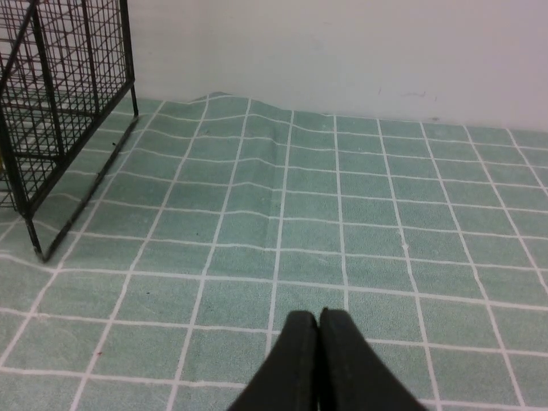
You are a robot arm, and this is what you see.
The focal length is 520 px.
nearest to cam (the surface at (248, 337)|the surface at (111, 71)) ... surface at (248, 337)
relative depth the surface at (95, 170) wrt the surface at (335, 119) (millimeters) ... -107
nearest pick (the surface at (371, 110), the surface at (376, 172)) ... surface at (376, 172)
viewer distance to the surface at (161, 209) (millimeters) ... 423
